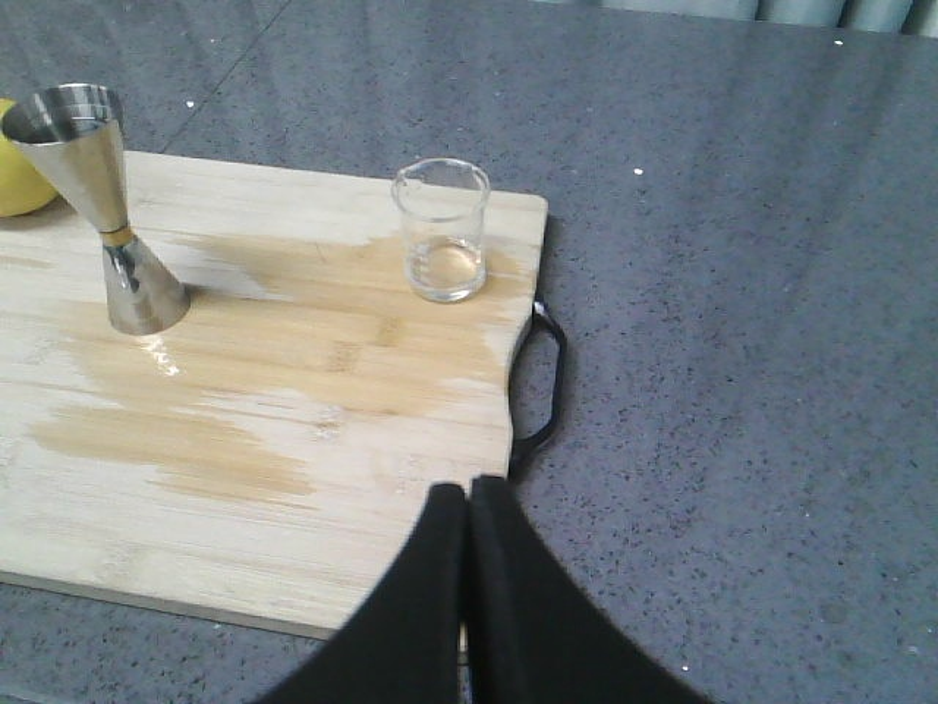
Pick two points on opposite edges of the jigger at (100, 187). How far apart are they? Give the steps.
Actual size: about 12.0 cm
Opposite edges: (46, 90), (176, 320)
Apparent size = sqrt((176 - 46)^2 + (320 - 90)^2) = 264 px
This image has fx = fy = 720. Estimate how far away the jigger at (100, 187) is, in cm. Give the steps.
Distance = focal length * actual size / apparent size = 720 * 12.0 / 264 = 32.7 cm
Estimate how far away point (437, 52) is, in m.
0.601
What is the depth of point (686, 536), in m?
0.315
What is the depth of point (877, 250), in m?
0.440
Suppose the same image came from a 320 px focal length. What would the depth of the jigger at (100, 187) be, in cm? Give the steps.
Distance = focal length * actual size / apparent size = 320 * 12.0 / 264 = 14.5 cm
